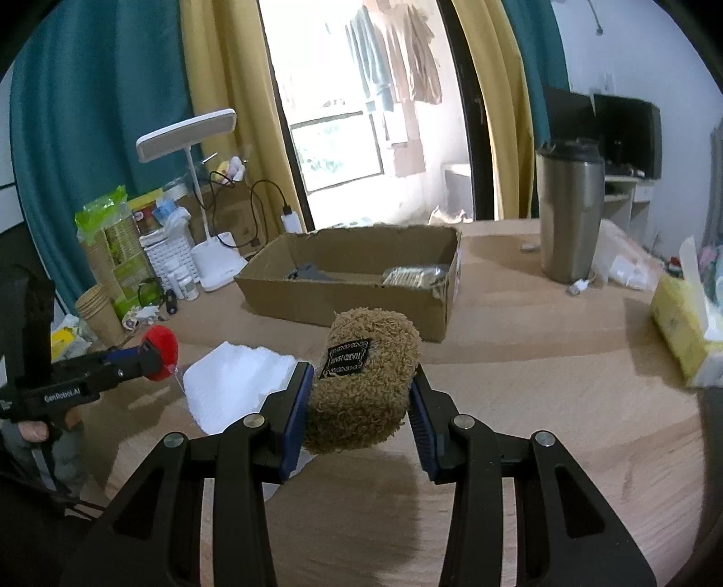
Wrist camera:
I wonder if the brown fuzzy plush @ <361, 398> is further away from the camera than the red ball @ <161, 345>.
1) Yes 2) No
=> 2
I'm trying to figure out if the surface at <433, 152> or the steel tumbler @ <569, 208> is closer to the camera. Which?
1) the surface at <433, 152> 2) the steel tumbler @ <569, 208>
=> 2
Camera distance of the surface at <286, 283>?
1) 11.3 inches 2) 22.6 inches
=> 1
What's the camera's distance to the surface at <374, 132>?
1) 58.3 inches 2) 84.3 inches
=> 2
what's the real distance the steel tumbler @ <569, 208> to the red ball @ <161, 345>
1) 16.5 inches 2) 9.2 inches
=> 1
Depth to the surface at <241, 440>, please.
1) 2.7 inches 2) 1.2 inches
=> 1
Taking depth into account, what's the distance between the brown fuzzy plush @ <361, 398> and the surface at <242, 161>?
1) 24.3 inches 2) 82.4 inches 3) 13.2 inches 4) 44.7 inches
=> 1
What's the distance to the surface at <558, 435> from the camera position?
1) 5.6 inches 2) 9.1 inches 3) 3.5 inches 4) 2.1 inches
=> 1
